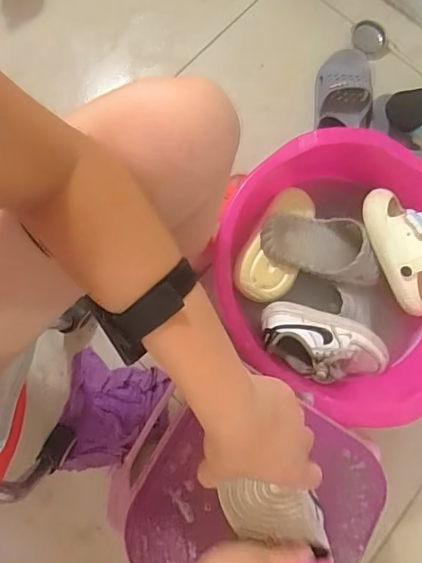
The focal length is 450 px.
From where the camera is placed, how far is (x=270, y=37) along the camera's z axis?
0.884m

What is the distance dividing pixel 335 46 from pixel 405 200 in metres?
0.400

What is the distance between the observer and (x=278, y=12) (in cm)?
89.9

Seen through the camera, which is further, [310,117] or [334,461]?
[310,117]

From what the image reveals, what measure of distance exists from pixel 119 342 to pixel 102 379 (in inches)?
17.27

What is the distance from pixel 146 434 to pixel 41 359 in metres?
0.214

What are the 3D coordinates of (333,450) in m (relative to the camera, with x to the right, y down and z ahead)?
(0.137, 0.183, 0.563)

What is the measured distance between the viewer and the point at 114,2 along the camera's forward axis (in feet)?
3.030

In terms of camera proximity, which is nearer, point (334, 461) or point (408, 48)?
point (334, 461)

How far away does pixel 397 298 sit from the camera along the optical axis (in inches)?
29.21

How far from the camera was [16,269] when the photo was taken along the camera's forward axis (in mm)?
401

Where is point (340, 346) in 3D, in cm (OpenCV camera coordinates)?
(18.8, 8.7, 70.2)

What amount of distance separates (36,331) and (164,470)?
0.213 meters

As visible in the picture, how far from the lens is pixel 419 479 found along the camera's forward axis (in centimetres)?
81.4

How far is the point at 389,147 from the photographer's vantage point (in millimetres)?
672

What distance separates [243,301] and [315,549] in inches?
13.68

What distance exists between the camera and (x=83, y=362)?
0.790m

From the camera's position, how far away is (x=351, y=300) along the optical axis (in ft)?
2.431

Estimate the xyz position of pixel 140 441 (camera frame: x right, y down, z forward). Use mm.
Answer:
(-112, 239, 758)

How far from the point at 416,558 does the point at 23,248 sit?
76.9 cm
